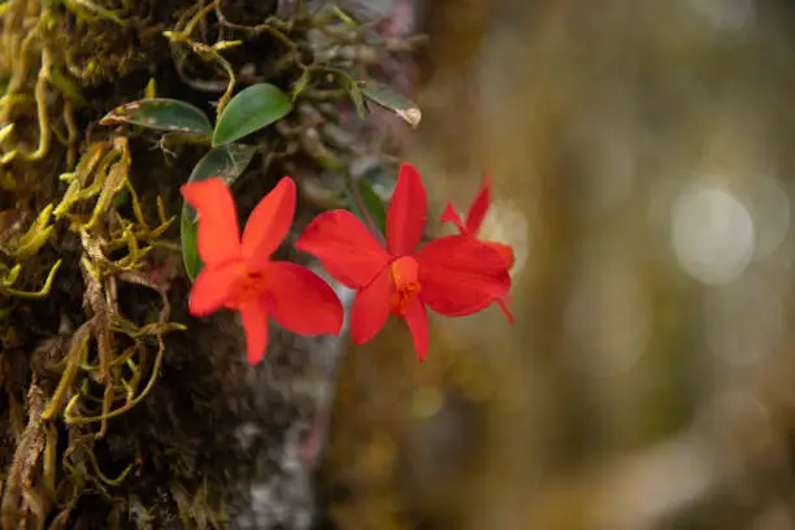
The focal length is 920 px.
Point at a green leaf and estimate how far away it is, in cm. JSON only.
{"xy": [204, 170], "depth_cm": 22.7}
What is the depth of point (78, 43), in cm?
24.5
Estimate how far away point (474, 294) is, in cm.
22.5
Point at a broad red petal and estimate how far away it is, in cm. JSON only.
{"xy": [344, 248], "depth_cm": 21.3}
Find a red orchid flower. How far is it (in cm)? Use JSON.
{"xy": [404, 268], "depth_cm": 21.6}
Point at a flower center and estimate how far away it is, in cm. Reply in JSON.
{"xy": [404, 283], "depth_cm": 21.5}
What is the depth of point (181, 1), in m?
0.246
